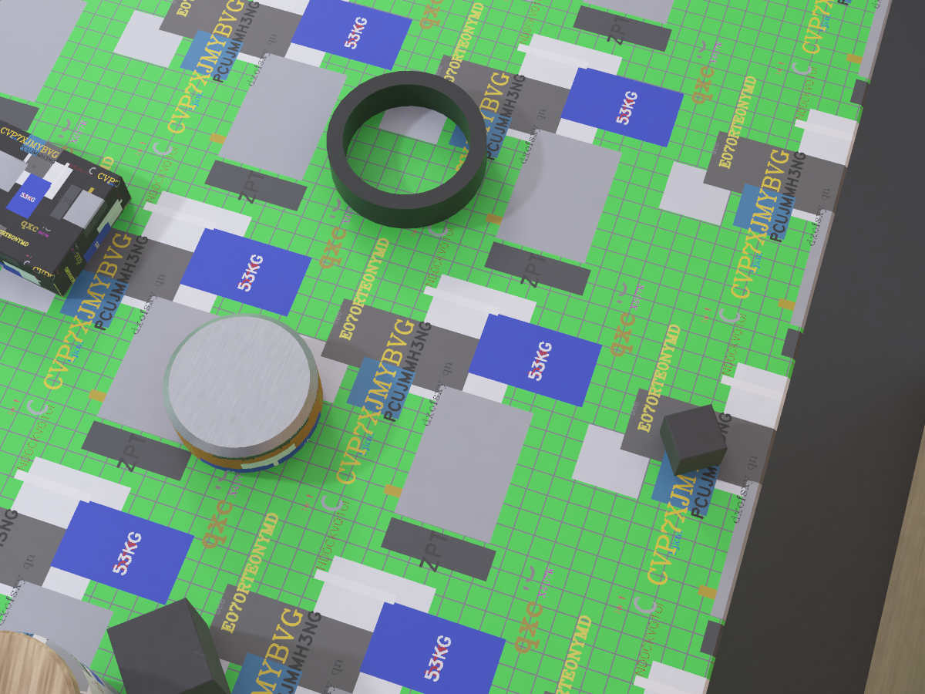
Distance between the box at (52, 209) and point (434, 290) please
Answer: 22.6 centimetres
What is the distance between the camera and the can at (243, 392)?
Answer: 78.5 centimetres
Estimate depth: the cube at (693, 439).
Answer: 78.0 centimetres
